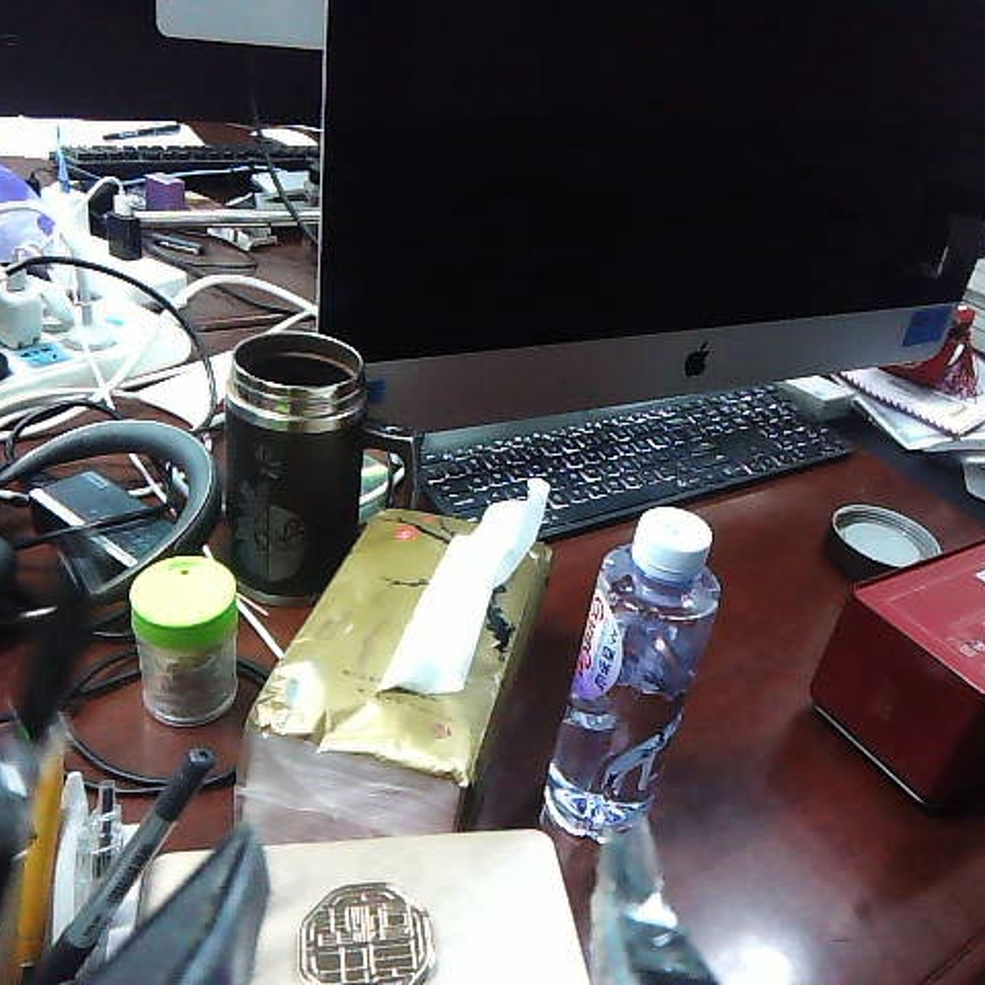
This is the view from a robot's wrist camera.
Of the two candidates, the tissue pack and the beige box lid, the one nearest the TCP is the beige box lid.
